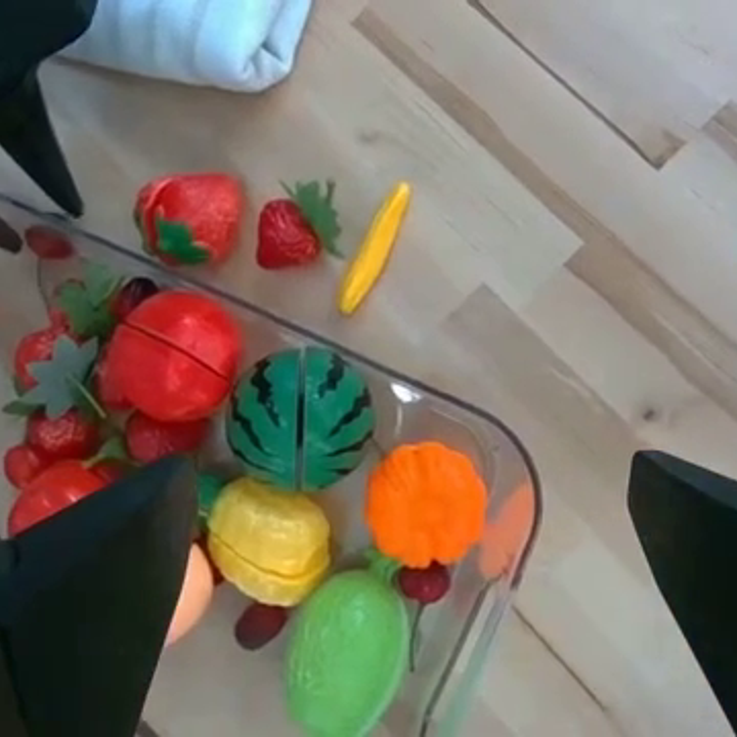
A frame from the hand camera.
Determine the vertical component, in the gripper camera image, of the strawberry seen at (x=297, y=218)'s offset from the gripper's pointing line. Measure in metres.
up: 0.012 metres
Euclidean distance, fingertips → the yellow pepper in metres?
approx. 0.212 metres
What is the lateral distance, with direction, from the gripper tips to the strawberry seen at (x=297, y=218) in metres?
left: 0.044 metres
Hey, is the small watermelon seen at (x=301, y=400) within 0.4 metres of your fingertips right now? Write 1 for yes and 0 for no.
1
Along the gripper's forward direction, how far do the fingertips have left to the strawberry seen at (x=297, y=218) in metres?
approx. 0.209 metres
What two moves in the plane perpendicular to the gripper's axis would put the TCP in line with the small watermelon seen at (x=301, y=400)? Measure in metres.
left: 0.038 metres, down: 0.048 metres
